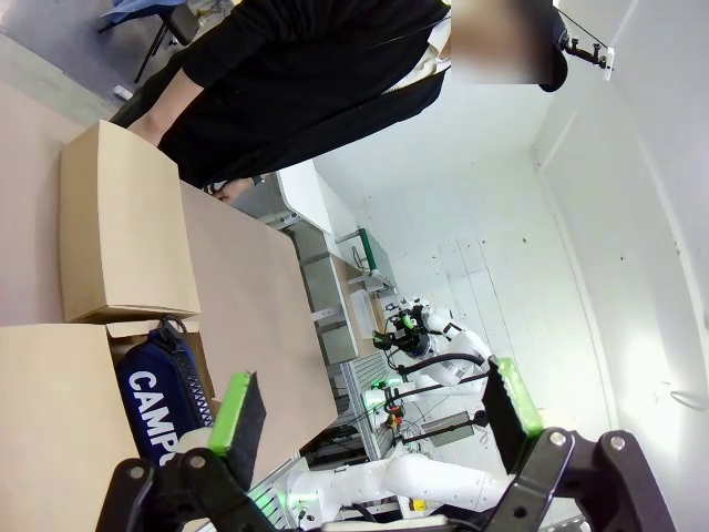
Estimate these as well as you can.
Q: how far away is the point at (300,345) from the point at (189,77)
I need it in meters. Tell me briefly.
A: The direct distance between the point at (189,77) and the point at (300,345) works out to 0.743m.
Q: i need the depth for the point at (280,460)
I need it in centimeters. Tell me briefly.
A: The distance from the camera to the point at (280,460) is 78.4cm.
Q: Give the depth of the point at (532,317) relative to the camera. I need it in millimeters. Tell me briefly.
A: Along the camera's viewing axis, the point at (532,317) is 3163mm out.
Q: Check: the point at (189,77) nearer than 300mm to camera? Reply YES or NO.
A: NO
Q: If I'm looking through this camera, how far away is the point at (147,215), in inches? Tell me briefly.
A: The point at (147,215) is at a depth of 18.7in.
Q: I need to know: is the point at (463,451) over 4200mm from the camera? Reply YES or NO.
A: NO
